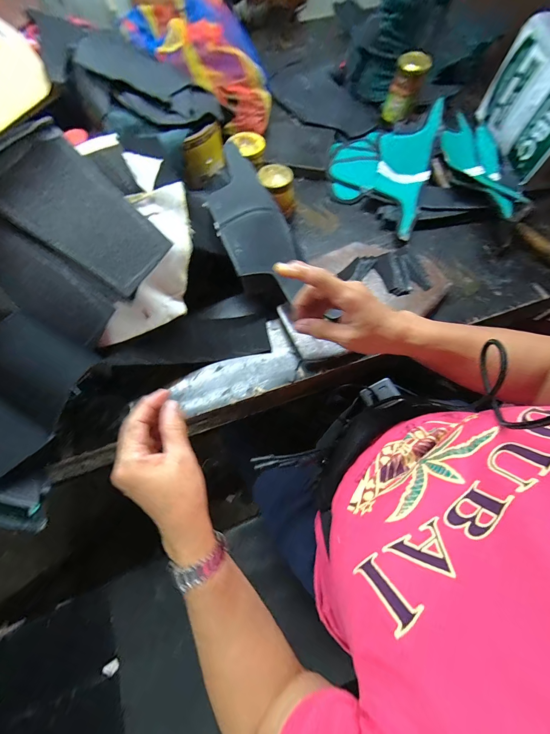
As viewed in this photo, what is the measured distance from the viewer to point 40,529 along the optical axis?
304 millimetres

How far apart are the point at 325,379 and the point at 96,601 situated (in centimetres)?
54.8

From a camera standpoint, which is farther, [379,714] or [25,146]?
[25,146]

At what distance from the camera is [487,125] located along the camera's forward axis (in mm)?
580

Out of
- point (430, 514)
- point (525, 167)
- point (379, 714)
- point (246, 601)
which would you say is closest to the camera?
point (379, 714)

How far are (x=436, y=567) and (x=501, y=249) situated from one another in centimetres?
52.2

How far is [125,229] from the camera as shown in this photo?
13.12 inches

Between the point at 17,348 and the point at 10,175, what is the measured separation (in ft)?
0.588

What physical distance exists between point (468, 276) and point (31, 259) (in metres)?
0.610

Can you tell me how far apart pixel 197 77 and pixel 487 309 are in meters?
0.677

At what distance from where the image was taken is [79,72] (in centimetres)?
44.5

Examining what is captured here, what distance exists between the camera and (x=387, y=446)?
0.341 m

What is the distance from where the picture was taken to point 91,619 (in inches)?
19.50

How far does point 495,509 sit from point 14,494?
42.0 centimetres

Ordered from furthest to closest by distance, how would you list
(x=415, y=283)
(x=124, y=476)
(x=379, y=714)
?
(x=415, y=283), (x=124, y=476), (x=379, y=714)

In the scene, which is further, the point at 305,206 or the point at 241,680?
the point at 305,206

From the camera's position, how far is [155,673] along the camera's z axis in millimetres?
486

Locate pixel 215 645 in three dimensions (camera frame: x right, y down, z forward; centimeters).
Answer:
(-5.3, 24.7, 26.2)

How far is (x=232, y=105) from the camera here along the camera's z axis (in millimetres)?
575

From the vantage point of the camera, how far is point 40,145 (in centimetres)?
30.9

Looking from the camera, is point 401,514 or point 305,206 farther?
point 305,206

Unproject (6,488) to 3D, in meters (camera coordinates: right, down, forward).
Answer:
(-0.271, 0.122, 0.298)

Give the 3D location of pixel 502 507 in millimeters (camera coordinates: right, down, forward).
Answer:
(148, 91, 192)
